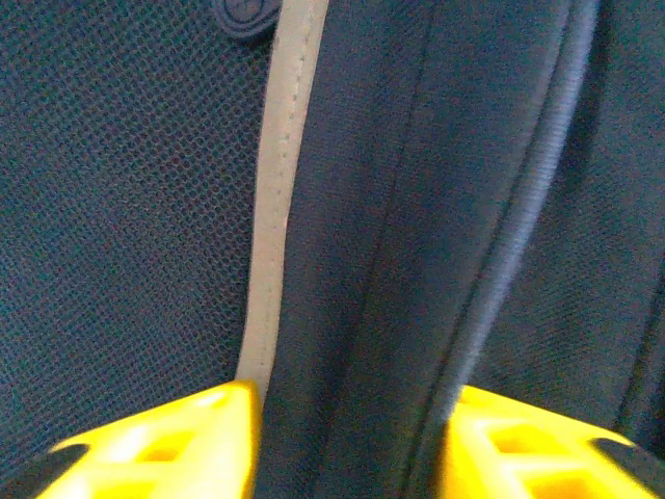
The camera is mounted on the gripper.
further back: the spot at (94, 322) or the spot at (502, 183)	spot at (94, 322)
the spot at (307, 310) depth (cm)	8
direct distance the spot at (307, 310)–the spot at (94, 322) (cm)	6
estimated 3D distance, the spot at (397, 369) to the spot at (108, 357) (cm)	8
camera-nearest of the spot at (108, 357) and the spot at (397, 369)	spot at (397, 369)
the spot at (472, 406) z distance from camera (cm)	8
